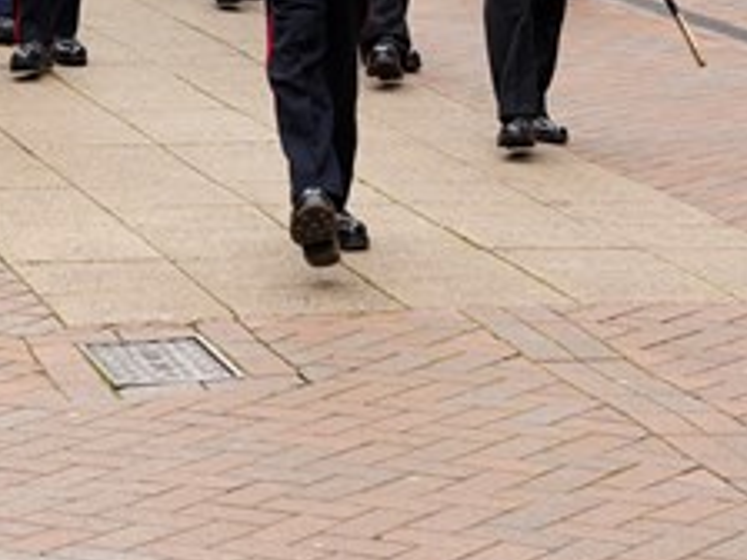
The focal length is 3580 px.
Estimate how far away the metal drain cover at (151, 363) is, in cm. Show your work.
Endpoints: (93, 368), (231, 360)
Real size ≈ 32.2 cm
Size in pixels = sqrt((231 - 93)^2 + (368 - 360)^2) = 138 px
Distance from the camera = focal length * real size / size in pixels = 3580 * 32.2 / 138 = 835.3 cm
